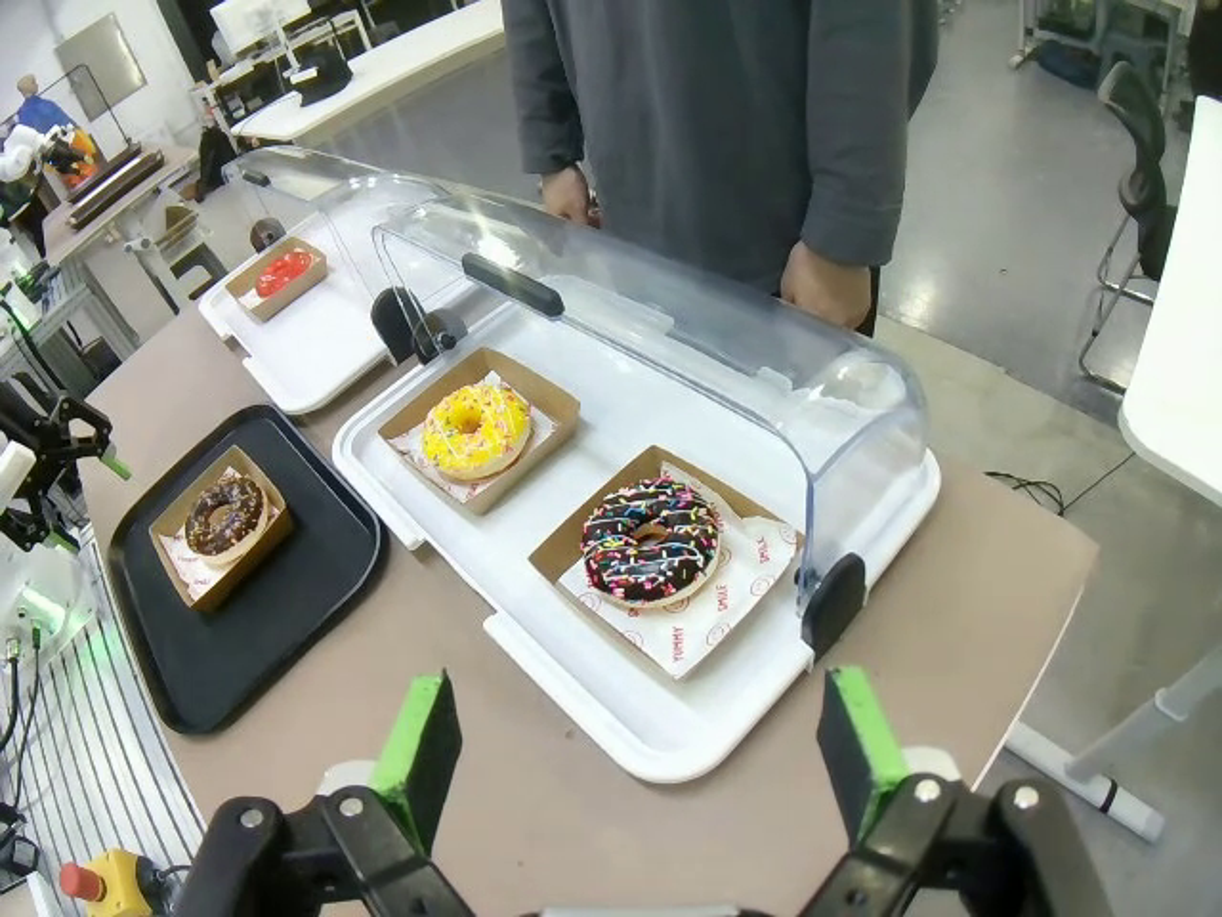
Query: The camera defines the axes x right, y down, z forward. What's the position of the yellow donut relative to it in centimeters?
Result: (-11.2, -3.5, 56.7)
